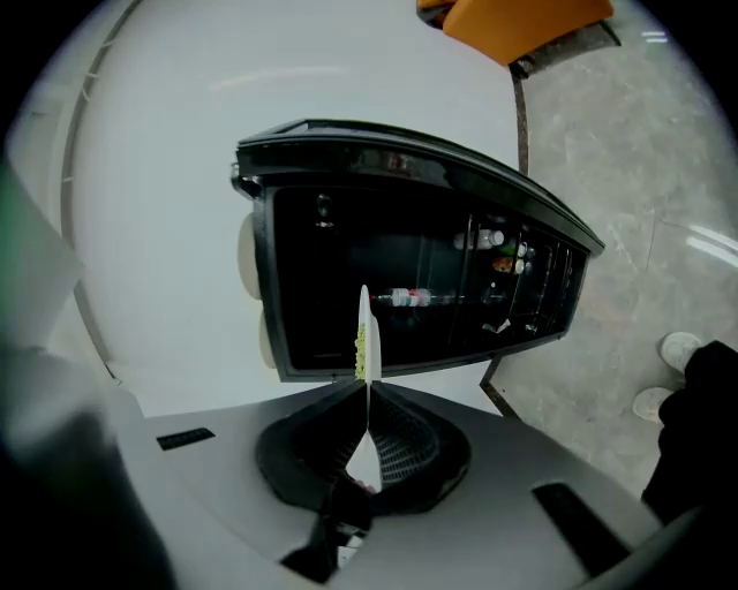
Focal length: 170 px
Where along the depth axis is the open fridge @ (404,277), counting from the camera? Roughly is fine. 58 cm from the camera.
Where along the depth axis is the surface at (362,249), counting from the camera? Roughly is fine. 53 cm from the camera.
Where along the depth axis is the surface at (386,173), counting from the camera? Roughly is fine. 21 cm from the camera.
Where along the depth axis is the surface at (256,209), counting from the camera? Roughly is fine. 21 cm from the camera.
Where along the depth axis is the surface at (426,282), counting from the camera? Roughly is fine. 61 cm from the camera.
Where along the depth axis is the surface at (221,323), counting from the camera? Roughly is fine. 58 cm from the camera.
